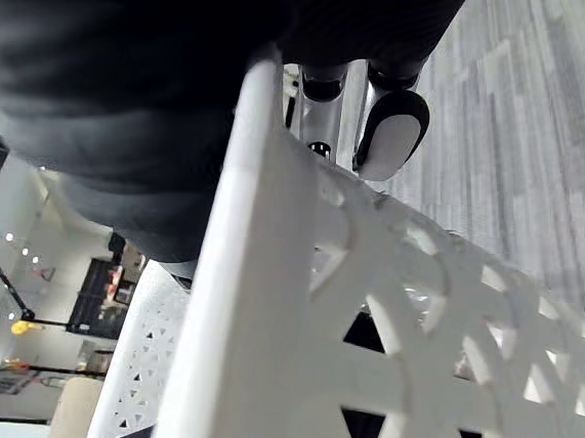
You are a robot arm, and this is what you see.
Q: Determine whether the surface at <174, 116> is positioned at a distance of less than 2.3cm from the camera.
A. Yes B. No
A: B
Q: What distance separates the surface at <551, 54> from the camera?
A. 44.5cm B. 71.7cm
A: B
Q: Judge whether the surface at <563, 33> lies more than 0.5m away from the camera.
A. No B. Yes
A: B
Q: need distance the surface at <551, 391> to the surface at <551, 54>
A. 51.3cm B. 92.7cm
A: B
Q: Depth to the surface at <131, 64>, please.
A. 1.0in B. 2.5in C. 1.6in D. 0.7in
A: C
